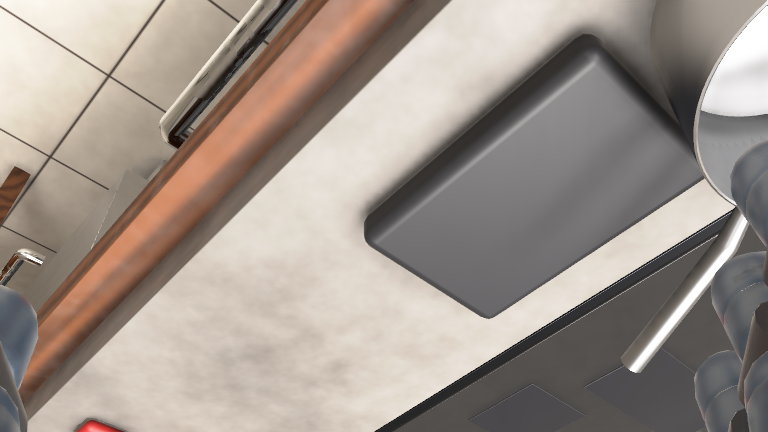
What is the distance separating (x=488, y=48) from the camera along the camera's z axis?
605mm

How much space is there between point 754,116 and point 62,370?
0.930 meters

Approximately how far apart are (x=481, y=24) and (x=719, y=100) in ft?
0.792

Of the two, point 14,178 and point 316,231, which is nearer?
point 316,231

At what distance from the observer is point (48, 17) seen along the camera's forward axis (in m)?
1.535

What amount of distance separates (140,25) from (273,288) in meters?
1.002

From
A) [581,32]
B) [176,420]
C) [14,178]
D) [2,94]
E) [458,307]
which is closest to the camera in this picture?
[581,32]

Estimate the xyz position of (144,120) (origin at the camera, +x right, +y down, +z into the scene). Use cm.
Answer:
(-60.3, -24.0, 171.9)

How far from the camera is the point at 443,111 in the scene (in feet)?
2.124

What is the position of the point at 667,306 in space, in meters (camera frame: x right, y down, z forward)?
(0.251, 0.080, 0.604)

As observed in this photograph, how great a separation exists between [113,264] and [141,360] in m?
0.131

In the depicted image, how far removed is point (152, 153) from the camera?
1787mm

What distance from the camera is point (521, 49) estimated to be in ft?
1.988

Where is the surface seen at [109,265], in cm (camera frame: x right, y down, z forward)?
(-35.1, 6.3, 87.4)

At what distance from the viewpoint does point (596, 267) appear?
79.1 centimetres

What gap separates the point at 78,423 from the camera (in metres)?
0.986

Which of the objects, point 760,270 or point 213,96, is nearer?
point 760,270

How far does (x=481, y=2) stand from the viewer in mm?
577

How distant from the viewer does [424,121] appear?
2.147 feet

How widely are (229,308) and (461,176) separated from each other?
35.2 cm

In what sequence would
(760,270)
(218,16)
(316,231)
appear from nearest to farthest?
(760,270), (316,231), (218,16)

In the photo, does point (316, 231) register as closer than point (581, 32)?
No

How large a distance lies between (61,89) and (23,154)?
0.817 ft
